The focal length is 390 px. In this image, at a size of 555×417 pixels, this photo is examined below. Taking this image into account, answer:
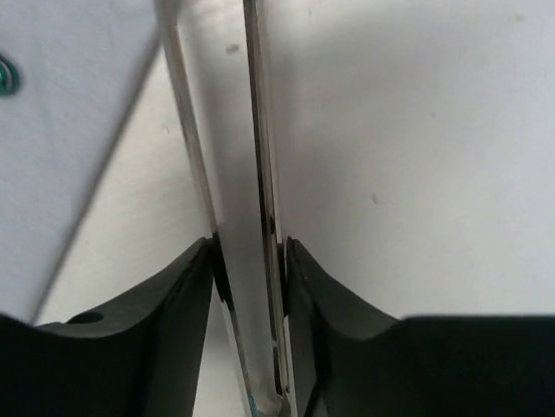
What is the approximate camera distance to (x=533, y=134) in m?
0.147

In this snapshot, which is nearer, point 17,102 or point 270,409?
point 17,102

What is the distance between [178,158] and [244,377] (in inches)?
4.09

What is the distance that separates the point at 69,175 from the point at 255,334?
97 millimetres

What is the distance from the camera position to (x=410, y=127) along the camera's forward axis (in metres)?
0.141

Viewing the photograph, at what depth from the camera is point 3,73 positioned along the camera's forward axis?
0.115 metres

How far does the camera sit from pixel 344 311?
0.269 feet

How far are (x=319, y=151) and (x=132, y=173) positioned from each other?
0.217 feet

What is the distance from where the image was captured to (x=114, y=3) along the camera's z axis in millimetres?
114

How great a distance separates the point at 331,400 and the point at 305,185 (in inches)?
3.60

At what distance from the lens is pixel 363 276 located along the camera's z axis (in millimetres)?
163

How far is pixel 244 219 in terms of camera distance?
0.147 m

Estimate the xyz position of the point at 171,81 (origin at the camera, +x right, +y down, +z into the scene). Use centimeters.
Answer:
(-3.4, -4.1, 12.5)

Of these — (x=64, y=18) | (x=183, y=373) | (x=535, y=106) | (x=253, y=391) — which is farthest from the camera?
(x=253, y=391)

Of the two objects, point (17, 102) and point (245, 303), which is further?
point (245, 303)

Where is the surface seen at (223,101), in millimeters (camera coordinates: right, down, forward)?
(-18, -35, 130)

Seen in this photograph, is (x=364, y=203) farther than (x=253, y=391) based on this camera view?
No

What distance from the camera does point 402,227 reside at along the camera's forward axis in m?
0.156

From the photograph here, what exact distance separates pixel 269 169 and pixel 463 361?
0.371ft

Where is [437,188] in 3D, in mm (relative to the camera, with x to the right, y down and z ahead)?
(61, -8, 151)

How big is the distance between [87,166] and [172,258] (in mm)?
45

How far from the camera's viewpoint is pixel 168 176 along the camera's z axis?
0.138 metres

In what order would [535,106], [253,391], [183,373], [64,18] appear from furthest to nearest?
[253,391]
[535,106]
[64,18]
[183,373]
